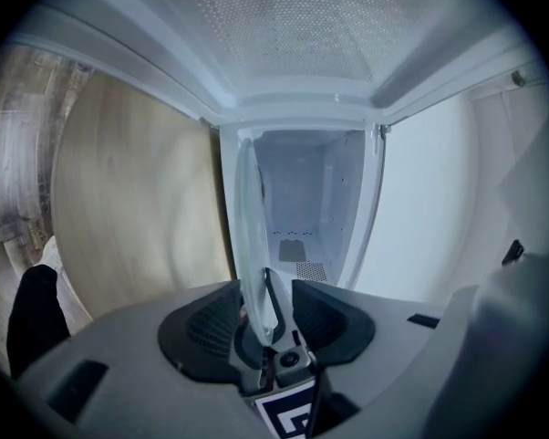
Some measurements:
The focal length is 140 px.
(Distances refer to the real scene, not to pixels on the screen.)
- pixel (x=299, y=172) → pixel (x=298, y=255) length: 252 mm
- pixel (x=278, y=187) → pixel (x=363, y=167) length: 300 mm
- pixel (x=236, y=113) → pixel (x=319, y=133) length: 226 mm
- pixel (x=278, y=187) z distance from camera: 447 mm
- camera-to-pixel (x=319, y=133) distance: 277 mm
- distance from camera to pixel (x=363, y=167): 171 mm
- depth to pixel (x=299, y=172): 421 mm
